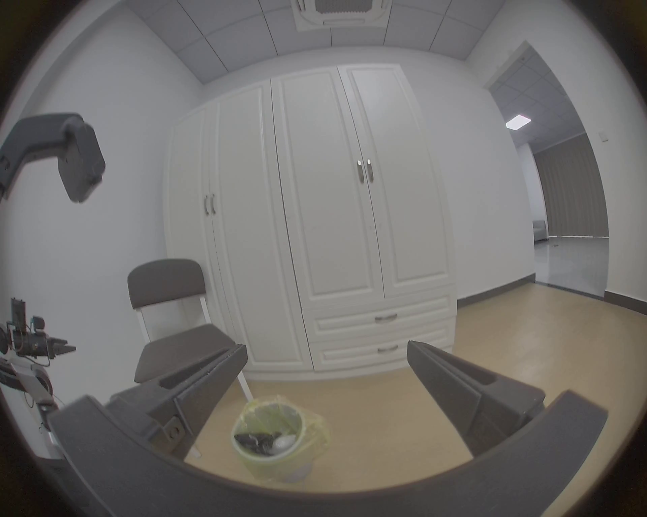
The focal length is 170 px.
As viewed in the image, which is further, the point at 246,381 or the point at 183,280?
the point at 246,381

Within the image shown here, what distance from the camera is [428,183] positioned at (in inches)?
28.75

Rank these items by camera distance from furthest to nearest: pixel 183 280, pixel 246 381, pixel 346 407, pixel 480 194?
pixel 480 194
pixel 246 381
pixel 183 280
pixel 346 407

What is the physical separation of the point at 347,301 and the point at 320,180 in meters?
0.578

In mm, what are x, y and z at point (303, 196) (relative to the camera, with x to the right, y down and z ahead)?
(-93, -287, 772)

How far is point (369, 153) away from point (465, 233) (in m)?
1.152

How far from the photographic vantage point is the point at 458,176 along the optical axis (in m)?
1.194

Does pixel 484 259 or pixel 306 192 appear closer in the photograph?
pixel 306 192

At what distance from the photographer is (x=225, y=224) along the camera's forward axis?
806 mm

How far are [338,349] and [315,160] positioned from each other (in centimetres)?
93.7

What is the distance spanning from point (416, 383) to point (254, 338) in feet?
2.856

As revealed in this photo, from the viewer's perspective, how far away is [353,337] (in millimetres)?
818

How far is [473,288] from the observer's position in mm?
1281

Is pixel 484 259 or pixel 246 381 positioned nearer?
pixel 246 381

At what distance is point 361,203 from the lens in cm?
76.0

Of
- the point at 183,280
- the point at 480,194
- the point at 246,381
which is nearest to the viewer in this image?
the point at 183,280

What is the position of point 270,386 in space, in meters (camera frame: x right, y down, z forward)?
(-0.304, 0.732, 0.841)

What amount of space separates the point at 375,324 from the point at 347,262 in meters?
0.339

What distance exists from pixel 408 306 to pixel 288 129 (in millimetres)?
1066

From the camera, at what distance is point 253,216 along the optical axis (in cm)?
79.4

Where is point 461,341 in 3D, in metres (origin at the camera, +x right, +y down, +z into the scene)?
(0.888, 0.532, 0.879)

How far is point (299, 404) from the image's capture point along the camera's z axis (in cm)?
69.7

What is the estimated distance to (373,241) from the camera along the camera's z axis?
0.772m
